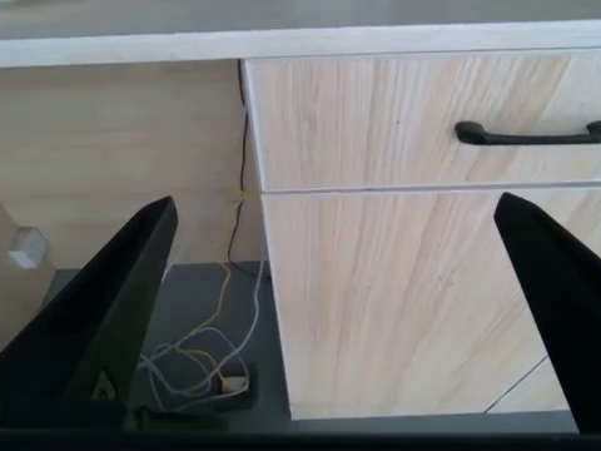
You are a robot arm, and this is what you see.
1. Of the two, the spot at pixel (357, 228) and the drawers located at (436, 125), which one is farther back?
the spot at pixel (357, 228)
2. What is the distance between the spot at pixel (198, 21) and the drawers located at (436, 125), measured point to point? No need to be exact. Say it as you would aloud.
twenty centimetres
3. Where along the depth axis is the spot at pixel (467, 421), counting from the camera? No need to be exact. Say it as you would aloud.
ninety-nine centimetres
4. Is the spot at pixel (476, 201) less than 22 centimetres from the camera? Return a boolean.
false
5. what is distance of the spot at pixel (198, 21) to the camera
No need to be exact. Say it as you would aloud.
twenty-nine centimetres
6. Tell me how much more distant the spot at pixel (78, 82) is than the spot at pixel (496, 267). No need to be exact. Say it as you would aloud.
twenty-eight centimetres
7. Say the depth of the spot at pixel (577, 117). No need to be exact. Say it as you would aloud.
thirty-five centimetres
